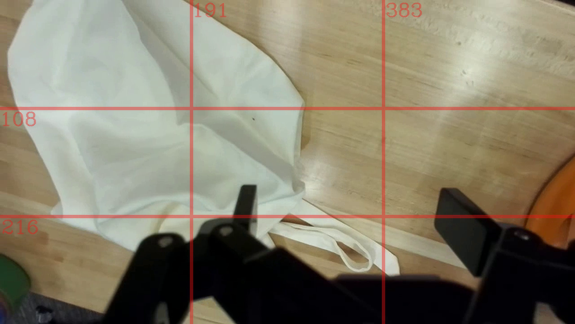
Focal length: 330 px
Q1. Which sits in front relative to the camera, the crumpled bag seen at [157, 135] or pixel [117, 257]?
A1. the crumpled bag seen at [157, 135]

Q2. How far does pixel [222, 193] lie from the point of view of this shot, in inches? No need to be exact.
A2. ~10 in

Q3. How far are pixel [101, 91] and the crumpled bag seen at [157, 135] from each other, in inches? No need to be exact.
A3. ~3 in

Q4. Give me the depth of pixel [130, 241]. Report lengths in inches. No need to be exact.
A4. ~12 in

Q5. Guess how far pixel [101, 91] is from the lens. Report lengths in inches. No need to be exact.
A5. ~12 in

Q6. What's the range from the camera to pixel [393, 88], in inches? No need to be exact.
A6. ~12 in

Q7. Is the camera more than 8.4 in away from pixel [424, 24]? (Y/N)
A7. Y

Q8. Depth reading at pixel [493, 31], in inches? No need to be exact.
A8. ~11 in

